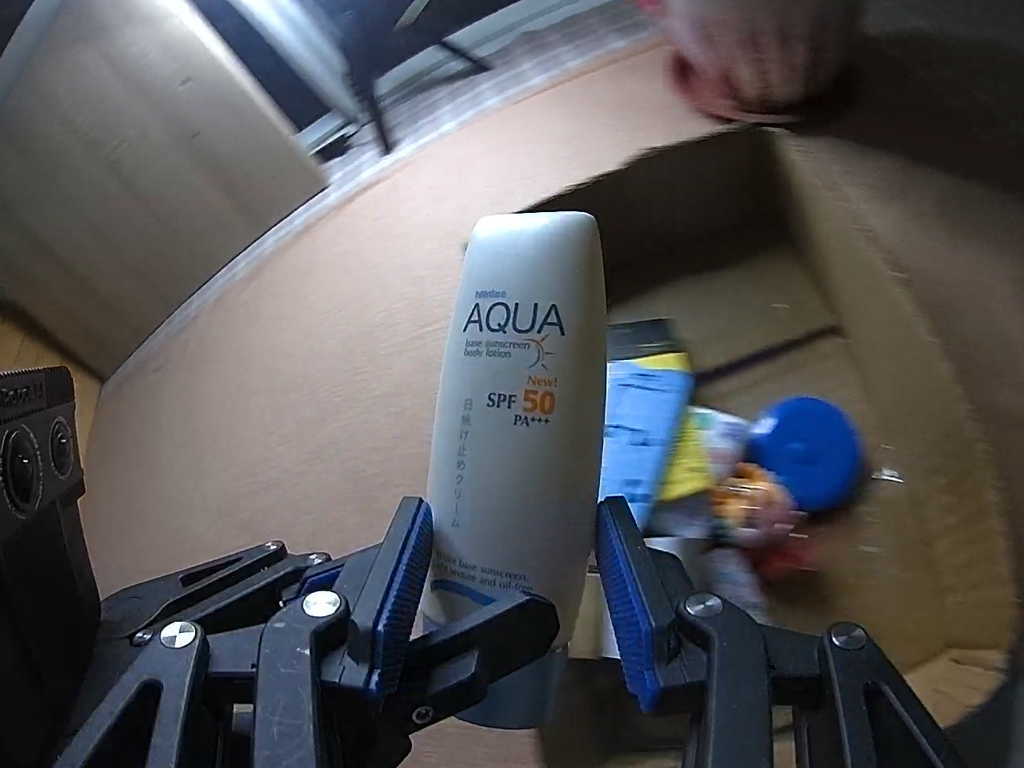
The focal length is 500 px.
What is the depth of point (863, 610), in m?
0.152
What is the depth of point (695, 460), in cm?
18.3
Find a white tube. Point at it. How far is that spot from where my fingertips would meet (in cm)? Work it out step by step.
Where the fingertips would meet: at (513, 517), depth ≈ 12.9 cm
White tube: at (515, 464), depth ≈ 11.6 cm
Ahead = object depth - fingertip depth = 11.6 - 12.9 = -1.3 cm
Right of the fingertips ≈ 0.0 cm
Down from the fingertips ≈ -1.7 cm
Distance = sqrt(ahead^2 + right^2 + down^2) = sqrt((-1.3)^2 + 0.0^2 + (-1.7)^2) = 2.1 cm
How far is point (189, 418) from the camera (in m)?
0.441
